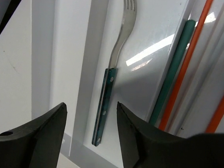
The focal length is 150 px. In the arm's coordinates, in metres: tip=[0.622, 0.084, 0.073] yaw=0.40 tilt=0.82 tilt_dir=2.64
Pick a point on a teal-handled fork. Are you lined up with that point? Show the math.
Teal-handled fork: at (108, 92)
Spot straight below the gripper: (114, 94)
Gap right in the image ≈ -0.007 m
Gap up in the image ≈ 0.002 m
Image right, in the arm's axes = (cos(yaw), sin(yaw)) = (cos(0.40), sin(0.40)) = (0.921, 0.389)
Image up, in the arm's axes = (-sin(yaw), cos(yaw)) = (-0.389, 0.921)
Move = gap right × image right + gap up × image up = -0.007 × (0.921, 0.389) + 0.002 × (-0.389, 0.921) = (-0.007, -0.001) m
New position = tip + move = (0.622, 0.084) + (-0.007, -0.001) = (0.615, 0.083) m
Distance to move = √((-0.007)² + (-0.001)²) = 0.007 m
Lined up (within 0.02 m)? 0.007 < 0.02, so yes
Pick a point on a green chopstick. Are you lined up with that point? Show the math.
Green chopstick: at (173, 71)
Spot straight below the gripper: (114, 94)
Gap right in the image ≈ 0.061 m
Gap up in the image ≈ 0.034 m
Image right, in the arm's axes = (cos(yaw), sin(yaw)) = (cos(0.40), sin(0.40)) = (0.921, 0.389)
Image up, in the arm's axes = (-sin(yaw), cos(yaw)) = (-0.389, 0.921)
Move = gap right × image right + gap up × image up = 0.061 × (0.921, 0.389) + 0.034 × (-0.389, 0.921) = (0.043, 0.055) m
New position = tip + move = (0.622, 0.084) + (0.043, 0.055) = (0.665, 0.139) m
Distance to move = √(0.043² + 0.055²) = 0.070 m
Lined up (within 0.02 m)? 0.070 ≥ 0.02, so no
